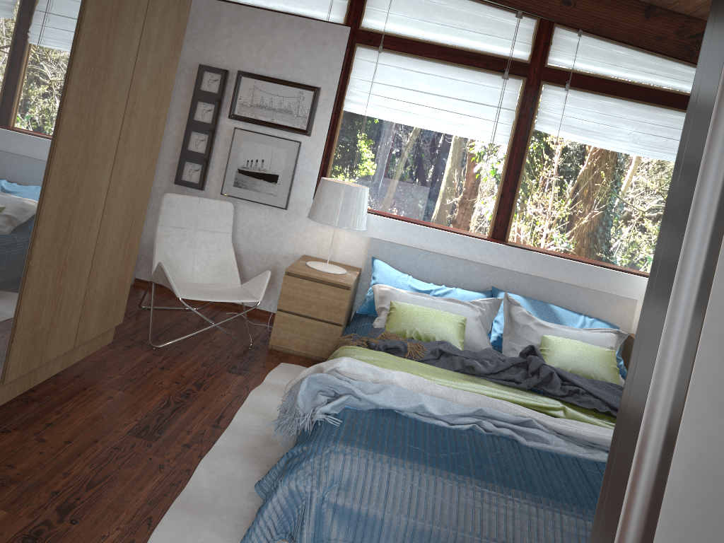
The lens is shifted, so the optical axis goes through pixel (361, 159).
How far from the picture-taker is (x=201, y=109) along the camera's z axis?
451 cm

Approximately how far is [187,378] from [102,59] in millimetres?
1700

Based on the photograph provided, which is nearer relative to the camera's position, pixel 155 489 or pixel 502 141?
pixel 155 489

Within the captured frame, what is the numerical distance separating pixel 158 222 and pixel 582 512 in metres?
2.85

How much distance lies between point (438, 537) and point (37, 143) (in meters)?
1.87

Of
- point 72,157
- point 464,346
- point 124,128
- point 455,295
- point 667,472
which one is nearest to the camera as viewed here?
point 667,472

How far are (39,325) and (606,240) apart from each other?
142 inches

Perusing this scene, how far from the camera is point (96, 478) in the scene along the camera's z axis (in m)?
2.18

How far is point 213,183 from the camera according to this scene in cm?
454

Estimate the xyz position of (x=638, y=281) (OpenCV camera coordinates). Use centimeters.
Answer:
(190, 84, 424)

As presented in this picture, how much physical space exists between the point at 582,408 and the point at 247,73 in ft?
9.94

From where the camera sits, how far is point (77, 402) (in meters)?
2.68

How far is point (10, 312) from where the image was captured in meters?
2.19

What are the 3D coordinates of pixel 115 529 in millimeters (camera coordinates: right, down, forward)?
(-777, 1166, 1946)

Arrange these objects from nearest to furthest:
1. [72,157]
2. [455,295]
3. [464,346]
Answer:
[72,157] < [464,346] < [455,295]

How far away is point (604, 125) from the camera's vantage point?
4374 mm

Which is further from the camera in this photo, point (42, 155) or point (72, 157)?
point (72, 157)

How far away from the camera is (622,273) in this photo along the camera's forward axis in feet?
13.9

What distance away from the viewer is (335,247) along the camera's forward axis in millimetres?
4447

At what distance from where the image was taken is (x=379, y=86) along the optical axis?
14.9 feet

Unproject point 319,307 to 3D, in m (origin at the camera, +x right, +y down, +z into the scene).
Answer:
(-0.26, 0.92, 3.81)

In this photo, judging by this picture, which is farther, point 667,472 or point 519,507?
point 519,507

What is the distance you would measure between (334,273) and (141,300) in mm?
1247
